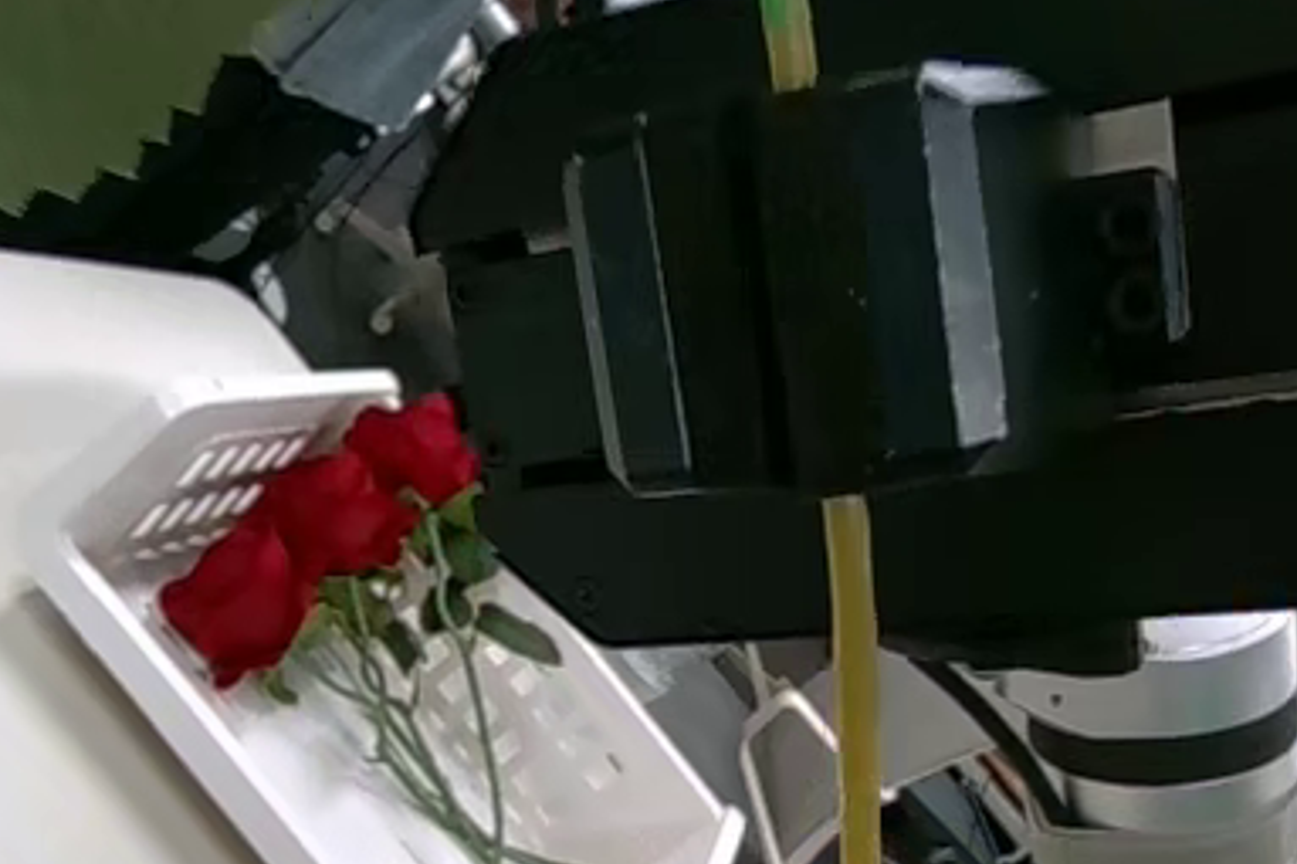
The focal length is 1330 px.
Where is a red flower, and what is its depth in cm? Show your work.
Pixel: (248, 598)
Edges: (204, 555), (284, 656)
Apparent size = √((284 − 204)² + (656 − 555)²) = 129 px
Actual size ≈ 6.4 cm
Depth = focal length × actual size / apparent size = 1330 × 6.4 / 129 = 66.0 cm
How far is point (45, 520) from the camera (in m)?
0.590
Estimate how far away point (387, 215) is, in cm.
396.0
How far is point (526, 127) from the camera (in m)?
0.144
